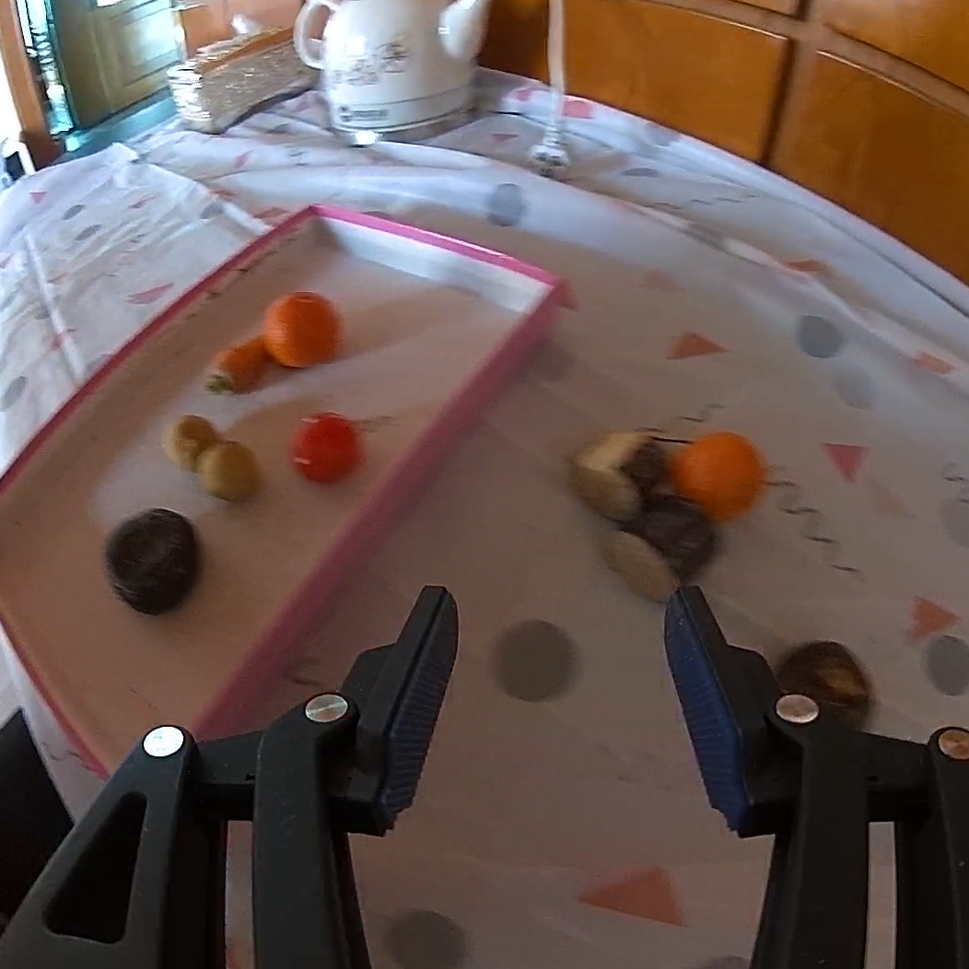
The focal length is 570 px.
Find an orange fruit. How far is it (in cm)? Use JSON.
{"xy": [717, 472], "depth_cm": 22.0}
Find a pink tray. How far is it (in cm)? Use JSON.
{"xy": [441, 319], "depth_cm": 29.8}
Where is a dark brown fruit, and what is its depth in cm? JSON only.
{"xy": [155, 547], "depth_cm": 18.0}
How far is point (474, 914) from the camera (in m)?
0.137
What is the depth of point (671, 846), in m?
0.158
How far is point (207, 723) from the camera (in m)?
0.141
